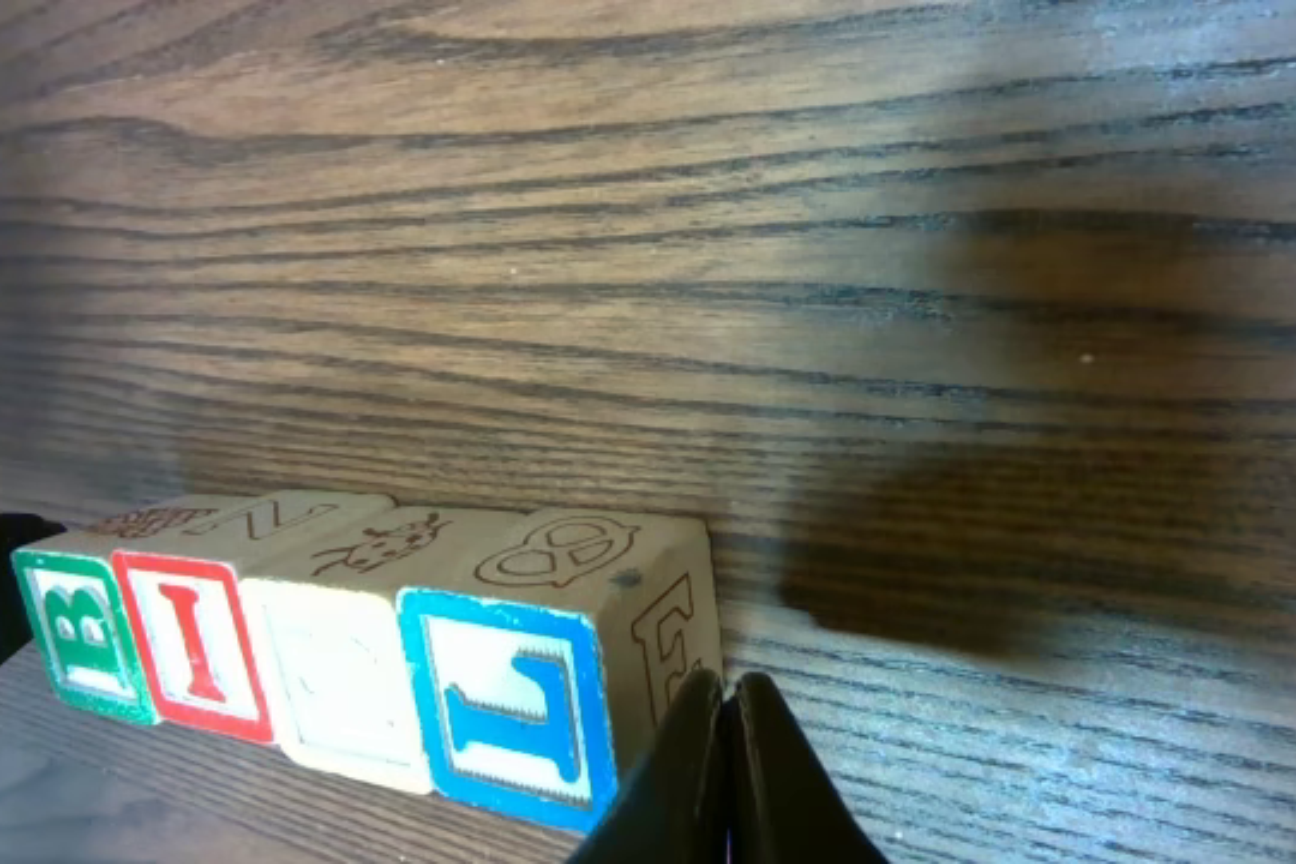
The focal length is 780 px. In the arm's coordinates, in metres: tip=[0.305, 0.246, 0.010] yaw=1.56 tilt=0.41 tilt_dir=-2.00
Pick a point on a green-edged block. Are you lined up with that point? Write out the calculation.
Green-edged block: at (73, 601)
Going straight down, the gripper lands at: (773, 639)
Offset right in the image ≈ -0.111 m
Offset up in the image ≈ -0.002 m
Image right, in the arm's axes = (cos(yaw), sin(yaw)) = (cos(1.56), sin(1.56)) = (0.011, 1.000)
Image up, in the arm's axes = (-sin(yaw), cos(yaw)) = (-1.000, 0.011)
Move = offset right · image right + offset up · image up = -0.111 · (0.011, 1.000) + (-0.002) · (-1.000, 0.011) = (0.001, -0.111) m
New position = tip + move = (0.305, 0.246) + (0.001, -0.111) = (0.306, 0.135) m
Length of the move = √(0.001² + (-0.111)²) = 0.111 m
Lined up (within 0.02 m)? 0.111 ≥ 0.02, so no
